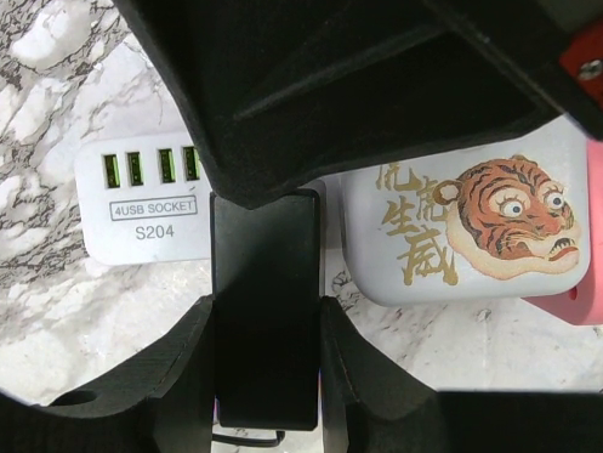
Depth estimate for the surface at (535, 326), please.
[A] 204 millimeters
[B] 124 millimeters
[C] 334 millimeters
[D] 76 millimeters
A
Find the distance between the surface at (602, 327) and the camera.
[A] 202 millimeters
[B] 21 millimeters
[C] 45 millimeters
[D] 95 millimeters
A
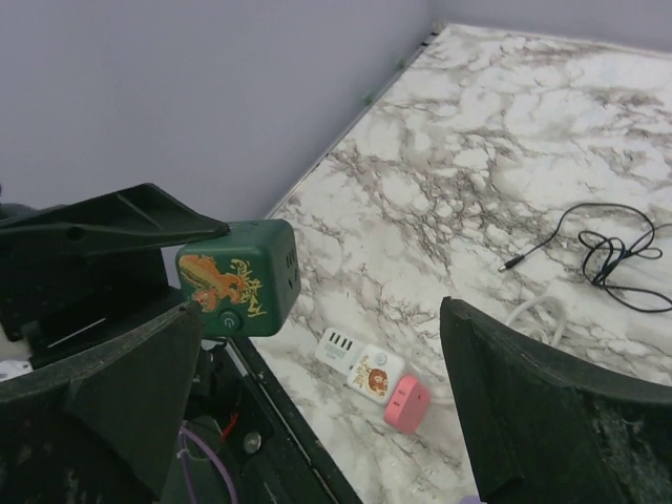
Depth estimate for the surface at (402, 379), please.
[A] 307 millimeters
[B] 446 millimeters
B
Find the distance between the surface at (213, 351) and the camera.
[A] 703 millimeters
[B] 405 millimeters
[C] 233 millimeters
A
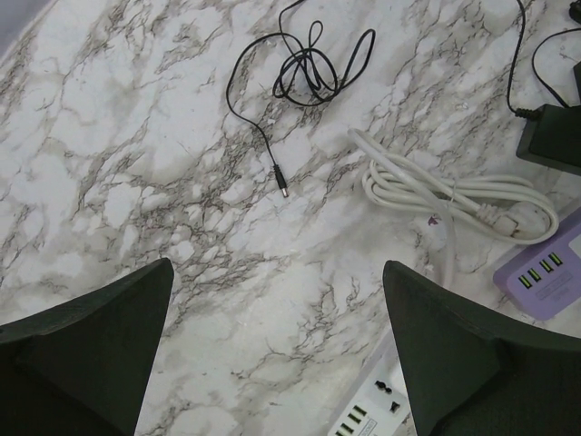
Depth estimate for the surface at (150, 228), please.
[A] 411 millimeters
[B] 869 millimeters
A
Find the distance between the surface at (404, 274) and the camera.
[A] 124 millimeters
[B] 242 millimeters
A
